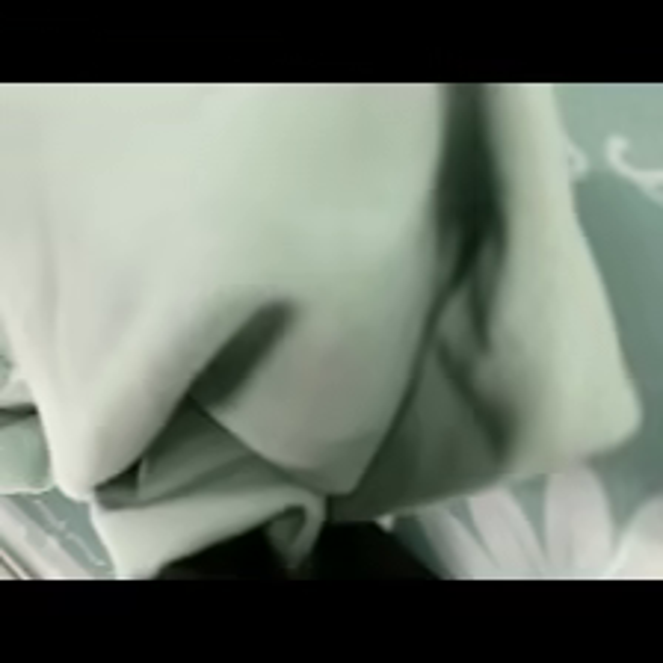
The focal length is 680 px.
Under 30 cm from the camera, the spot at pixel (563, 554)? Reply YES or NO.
YES
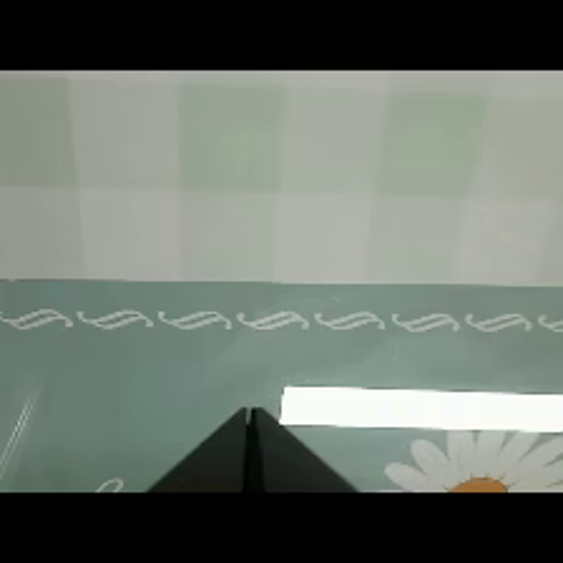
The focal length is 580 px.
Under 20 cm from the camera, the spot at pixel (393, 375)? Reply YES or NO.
NO
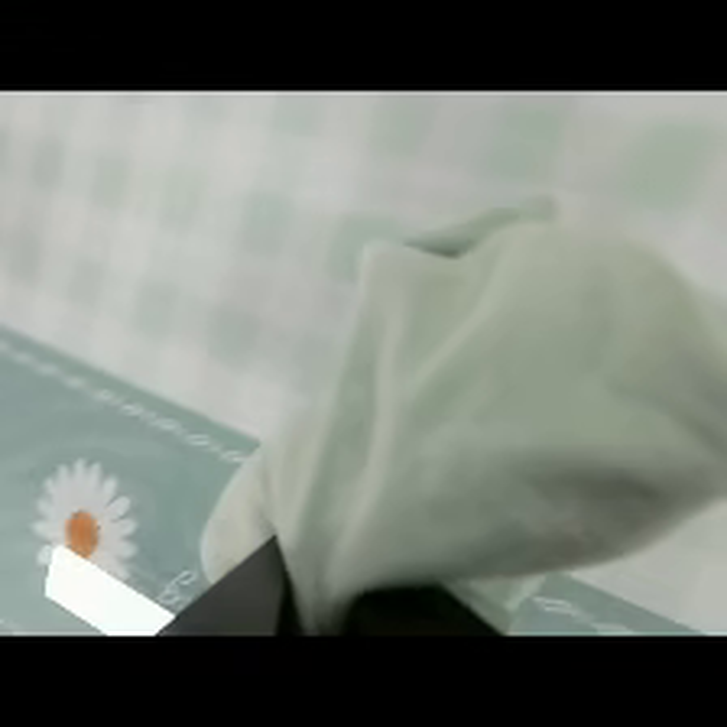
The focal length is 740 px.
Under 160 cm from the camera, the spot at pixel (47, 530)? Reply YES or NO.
YES
